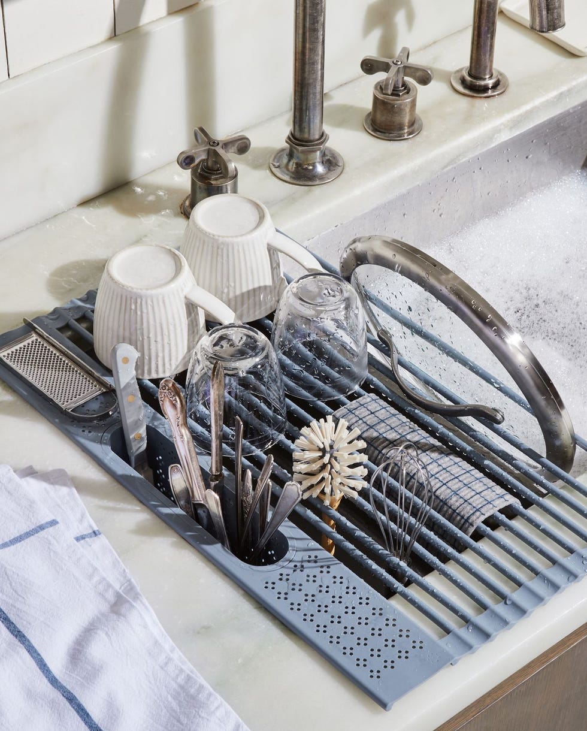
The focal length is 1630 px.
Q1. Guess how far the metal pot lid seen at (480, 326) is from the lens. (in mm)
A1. Close to 1213 mm.

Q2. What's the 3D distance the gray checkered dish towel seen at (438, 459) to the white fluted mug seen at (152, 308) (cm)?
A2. Somewhere around 24.1 cm.

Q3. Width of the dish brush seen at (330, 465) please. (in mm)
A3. Probably around 51 mm.

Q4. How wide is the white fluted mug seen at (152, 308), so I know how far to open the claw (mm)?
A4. Just about 89 mm.

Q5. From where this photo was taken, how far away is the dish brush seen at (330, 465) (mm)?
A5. Close to 1151 mm.

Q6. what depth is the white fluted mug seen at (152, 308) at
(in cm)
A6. I'd say 121.9 cm.

